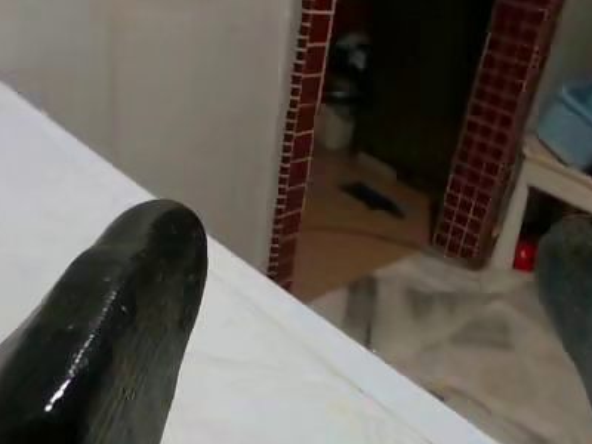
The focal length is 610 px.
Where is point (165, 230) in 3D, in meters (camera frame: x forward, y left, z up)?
(0.090, 0.019, -0.001)

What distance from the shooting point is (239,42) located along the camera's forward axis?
88.3 cm

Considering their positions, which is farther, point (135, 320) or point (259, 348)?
point (259, 348)

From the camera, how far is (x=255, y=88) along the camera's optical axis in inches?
36.89

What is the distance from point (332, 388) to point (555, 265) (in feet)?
0.736

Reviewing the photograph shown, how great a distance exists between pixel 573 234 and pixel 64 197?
0.439m

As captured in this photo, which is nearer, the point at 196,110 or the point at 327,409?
the point at 327,409

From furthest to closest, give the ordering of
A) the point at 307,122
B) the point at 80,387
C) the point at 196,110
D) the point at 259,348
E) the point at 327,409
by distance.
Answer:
the point at 307,122
the point at 196,110
the point at 259,348
the point at 327,409
the point at 80,387

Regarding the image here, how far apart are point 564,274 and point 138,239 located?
65 mm

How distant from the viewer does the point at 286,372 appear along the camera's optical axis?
31.4 centimetres

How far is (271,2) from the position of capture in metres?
0.892

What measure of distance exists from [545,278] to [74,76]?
77.2 cm

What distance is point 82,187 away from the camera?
1.612 ft

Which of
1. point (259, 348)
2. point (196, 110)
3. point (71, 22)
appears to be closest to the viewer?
point (259, 348)

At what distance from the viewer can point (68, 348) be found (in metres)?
0.063

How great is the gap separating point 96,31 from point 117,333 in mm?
781

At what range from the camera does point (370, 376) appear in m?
0.316

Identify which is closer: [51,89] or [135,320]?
[135,320]

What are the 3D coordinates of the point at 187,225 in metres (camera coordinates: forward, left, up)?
(0.097, 0.017, -0.001)

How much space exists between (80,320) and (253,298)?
304 mm

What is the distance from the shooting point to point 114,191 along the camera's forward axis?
490 millimetres

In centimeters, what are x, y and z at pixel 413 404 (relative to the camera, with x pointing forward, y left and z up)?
(30.1, -5.9, -9.0)

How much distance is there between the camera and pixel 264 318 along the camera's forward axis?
0.351m
